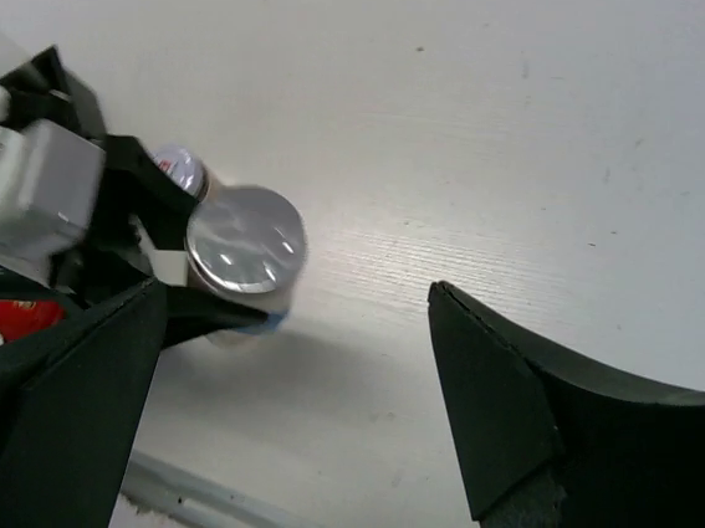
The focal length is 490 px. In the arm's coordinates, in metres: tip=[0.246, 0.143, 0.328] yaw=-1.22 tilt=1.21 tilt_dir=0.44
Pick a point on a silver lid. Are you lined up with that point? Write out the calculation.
Silver lid: pixel (246, 236)
Spot straight below the gripper: (392, 359)
Gap right in the picture ≈ -0.045 m
Gap up in the picture ≈ 0.042 m
Picture right, in the arm's axes = (cos(yaw), sin(yaw)) = (cos(-1.22), sin(-1.22)) = (0.344, -0.939)
Picture up, in the arm's axes = (-sin(yaw), cos(yaw)) = (0.939, 0.344)
Move = gap right × picture right + gap up × picture up = -0.045 × (0.344, -0.939) + 0.042 × (0.939, 0.344) = (0.024, 0.057) m
New position = tip + move = (0.246, 0.143) + (0.024, 0.057) = (0.270, 0.200) m
Distance to move = √(0.024² + 0.057²) = 0.062 m
Lined up (within 0.02 m)? 0.062 ≥ 0.02, so no
